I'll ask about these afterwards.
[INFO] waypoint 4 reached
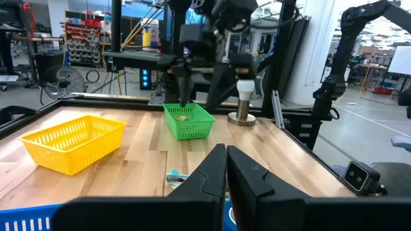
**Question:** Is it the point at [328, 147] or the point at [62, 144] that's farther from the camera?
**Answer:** point at [328, 147]

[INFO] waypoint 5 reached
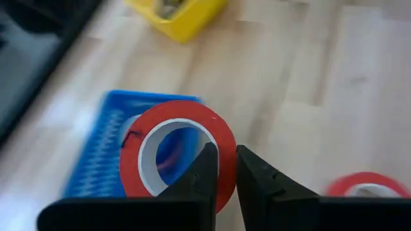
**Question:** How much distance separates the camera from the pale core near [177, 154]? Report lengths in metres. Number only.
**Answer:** 0.223

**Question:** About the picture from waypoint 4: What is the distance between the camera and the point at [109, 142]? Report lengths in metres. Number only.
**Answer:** 0.439

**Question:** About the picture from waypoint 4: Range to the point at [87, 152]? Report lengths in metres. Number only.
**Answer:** 0.382

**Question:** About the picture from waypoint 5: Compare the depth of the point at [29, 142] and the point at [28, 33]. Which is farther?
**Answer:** point at [28, 33]

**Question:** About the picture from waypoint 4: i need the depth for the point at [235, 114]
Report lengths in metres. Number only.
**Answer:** 0.756

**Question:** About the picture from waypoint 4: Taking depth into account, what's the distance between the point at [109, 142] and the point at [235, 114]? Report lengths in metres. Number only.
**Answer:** 0.448

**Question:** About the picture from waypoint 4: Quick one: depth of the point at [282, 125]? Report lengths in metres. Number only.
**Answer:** 0.729

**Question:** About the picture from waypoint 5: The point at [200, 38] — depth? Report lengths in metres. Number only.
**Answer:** 0.342

